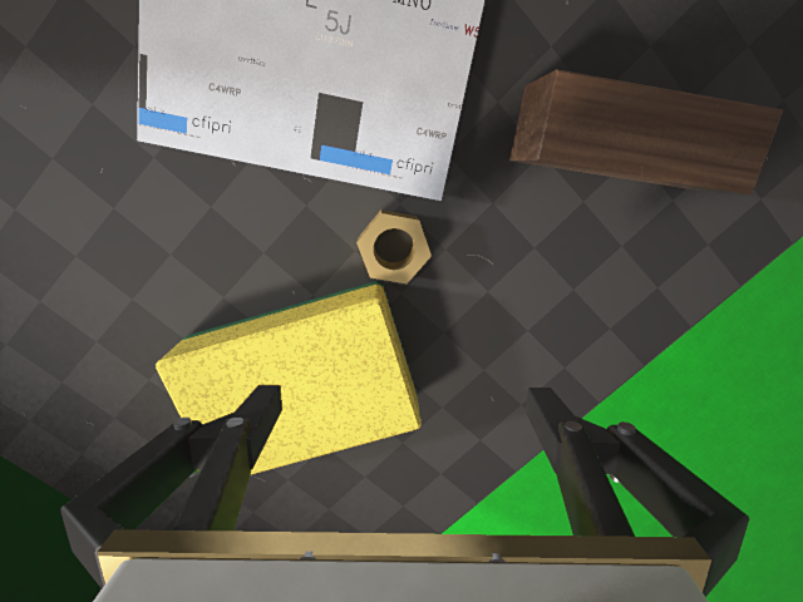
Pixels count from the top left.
What is the full left/right, up/down, forward/back move of the jaws toward the block at x=643, y=133 (mm)? Roughly is fine.
Answer: right: 97, up: 90, forward: 57
Is the gripper pointing at the sponge at x=315, y=371 tightly enough, meaning within 20 mm?
Answer: No
Teleop check — nudging the hand 37 mm forward, would it still be short of the nut?
Answer: Yes
Align with the surface at x=469, y=302: left or right?
Answer: right
